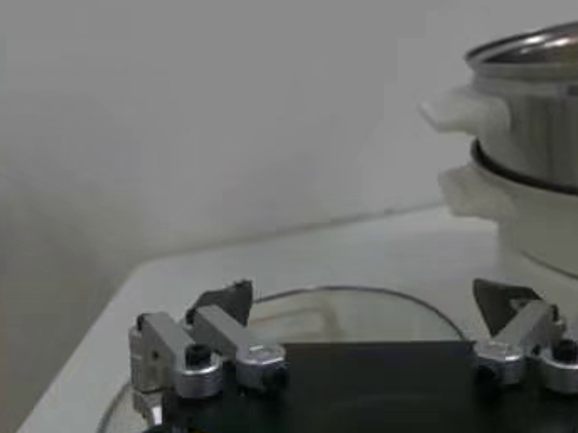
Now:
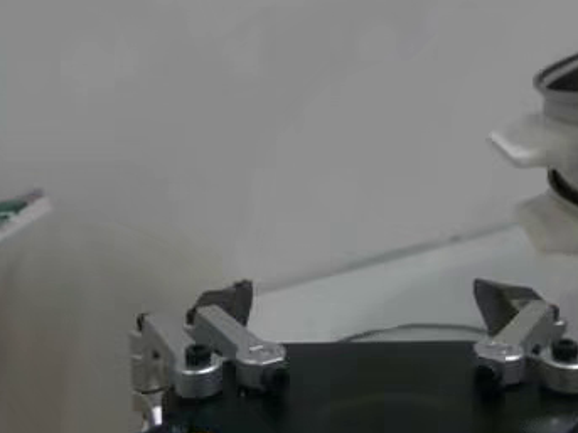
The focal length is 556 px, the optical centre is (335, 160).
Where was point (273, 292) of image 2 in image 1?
[205, 250]
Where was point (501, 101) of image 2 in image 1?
[442, 82]
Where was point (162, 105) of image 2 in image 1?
[105, 53]
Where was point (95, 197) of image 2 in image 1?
[28, 142]
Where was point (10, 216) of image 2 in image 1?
out of view
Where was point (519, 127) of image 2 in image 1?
[446, 97]
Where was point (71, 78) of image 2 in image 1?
[11, 16]
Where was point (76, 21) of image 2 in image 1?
out of view
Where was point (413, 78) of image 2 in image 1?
[360, 51]
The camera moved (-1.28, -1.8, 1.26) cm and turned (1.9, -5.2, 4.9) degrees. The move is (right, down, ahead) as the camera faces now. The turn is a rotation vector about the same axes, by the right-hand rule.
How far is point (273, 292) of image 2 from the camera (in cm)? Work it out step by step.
In image 1: (205, 250)
Lens distortion: small
With the camera's turn undone = (205, 250) rotated by (-1.9, 5.2, -4.9) degrees = (265, 276)
Parallax in y = 276 - 292 = -16 px
Pixels from centre = 276 - 160 = 116 px
Depth = (focal length * move down - pixels from centre * move ahead) / parallax = (556 * (-1.8) - 116 * 1.26) / (-16) = (-1000.8 - 146.16) / (-16) = -1146.96 / (-16) = 71.7 cm
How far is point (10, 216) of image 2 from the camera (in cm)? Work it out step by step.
In image 1: out of view, so can't triangulate
Estimated depth ≈ 52.7 cm
